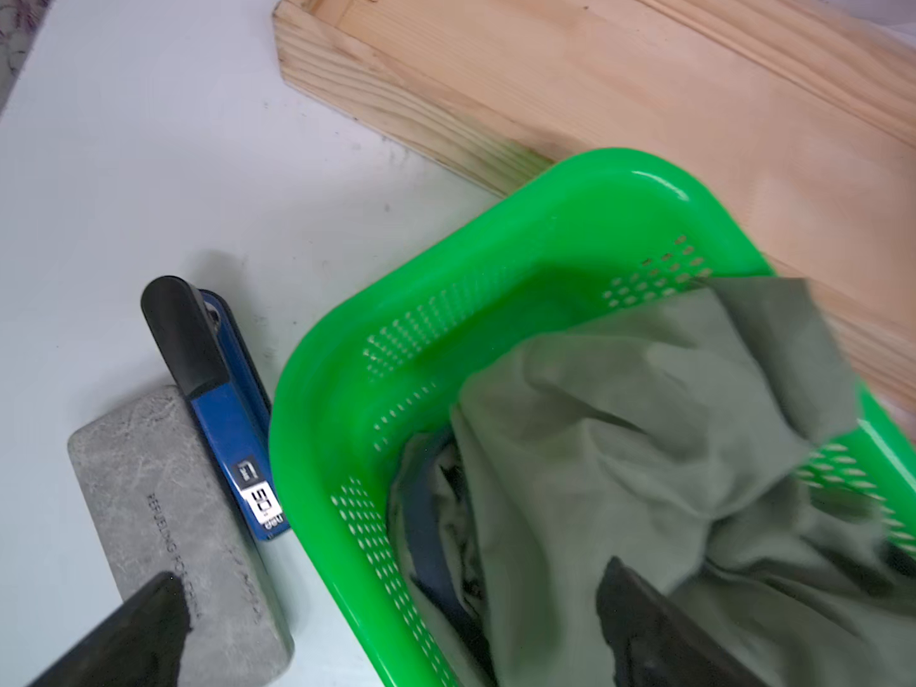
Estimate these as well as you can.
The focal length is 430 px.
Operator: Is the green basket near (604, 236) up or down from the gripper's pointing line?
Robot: up
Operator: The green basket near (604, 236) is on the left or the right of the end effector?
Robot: right
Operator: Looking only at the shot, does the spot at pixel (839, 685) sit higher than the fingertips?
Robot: no
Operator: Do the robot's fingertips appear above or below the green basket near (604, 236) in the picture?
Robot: below
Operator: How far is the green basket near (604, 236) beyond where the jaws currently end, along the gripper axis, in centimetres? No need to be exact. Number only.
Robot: 20
